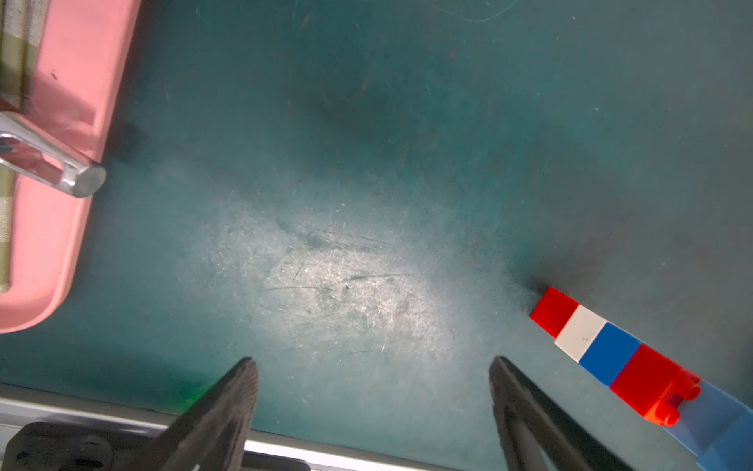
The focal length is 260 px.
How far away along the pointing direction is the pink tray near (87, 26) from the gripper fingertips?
8.5 cm
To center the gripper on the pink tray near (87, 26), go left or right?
left
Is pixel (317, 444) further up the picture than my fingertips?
no
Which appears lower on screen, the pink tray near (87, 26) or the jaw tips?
the jaw tips
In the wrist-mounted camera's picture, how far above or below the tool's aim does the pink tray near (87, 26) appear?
11.2 cm up
